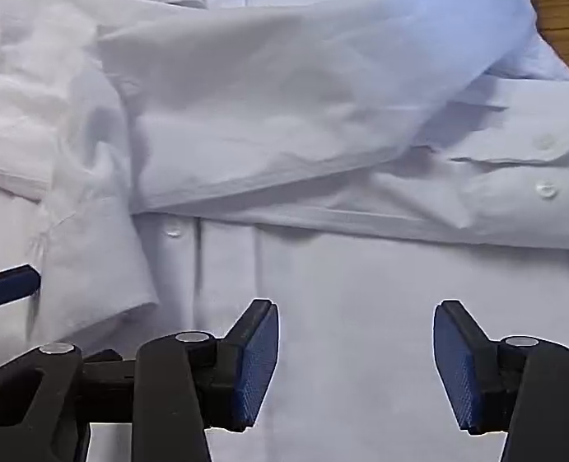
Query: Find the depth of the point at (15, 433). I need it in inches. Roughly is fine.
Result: Roughly 3 in
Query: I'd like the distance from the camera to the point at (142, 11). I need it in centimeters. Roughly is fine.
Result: Roughly 44 cm
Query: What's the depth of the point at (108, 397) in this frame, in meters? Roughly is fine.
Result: Roughly 0.09 m
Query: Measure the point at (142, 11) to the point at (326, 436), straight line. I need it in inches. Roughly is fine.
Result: Roughly 13 in
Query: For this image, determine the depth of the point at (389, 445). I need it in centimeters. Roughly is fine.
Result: Roughly 27 cm
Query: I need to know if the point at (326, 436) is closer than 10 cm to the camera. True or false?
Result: False
